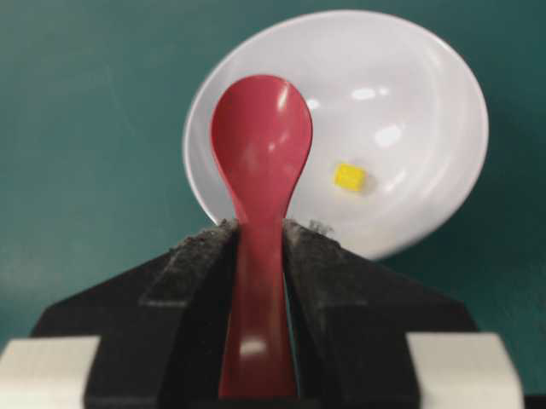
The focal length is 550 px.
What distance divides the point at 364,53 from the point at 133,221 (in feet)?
0.573

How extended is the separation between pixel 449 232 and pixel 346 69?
0.360 ft

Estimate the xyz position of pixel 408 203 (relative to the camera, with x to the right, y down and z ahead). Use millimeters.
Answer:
(73, -5, 292)

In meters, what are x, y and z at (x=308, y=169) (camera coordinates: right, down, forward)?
(0.023, -0.025, 0.324)

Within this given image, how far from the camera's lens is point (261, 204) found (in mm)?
168

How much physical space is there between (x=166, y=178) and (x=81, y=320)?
0.284 m

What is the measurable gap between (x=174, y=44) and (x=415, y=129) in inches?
7.88

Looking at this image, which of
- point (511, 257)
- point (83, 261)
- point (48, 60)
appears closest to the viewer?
point (511, 257)

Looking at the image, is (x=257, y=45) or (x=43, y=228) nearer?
(x=257, y=45)

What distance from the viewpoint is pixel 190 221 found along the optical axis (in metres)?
0.346

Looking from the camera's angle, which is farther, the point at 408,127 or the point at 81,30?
the point at 81,30

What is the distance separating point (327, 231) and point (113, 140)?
17.5cm

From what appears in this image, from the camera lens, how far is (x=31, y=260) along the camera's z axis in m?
0.355

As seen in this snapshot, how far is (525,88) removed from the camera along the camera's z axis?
1.114 feet

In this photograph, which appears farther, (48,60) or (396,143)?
(48,60)

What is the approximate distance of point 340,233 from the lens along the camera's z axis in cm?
30.0

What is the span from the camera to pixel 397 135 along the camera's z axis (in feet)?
1.030

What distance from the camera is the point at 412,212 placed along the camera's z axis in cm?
28.0

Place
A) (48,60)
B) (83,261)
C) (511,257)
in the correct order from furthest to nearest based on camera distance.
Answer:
1. (48,60)
2. (83,261)
3. (511,257)

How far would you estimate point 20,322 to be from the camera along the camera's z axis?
33.8cm

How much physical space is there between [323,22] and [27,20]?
0.897 feet

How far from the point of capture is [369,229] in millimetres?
293

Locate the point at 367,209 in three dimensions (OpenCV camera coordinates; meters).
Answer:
(0.054, -0.002, 0.308)
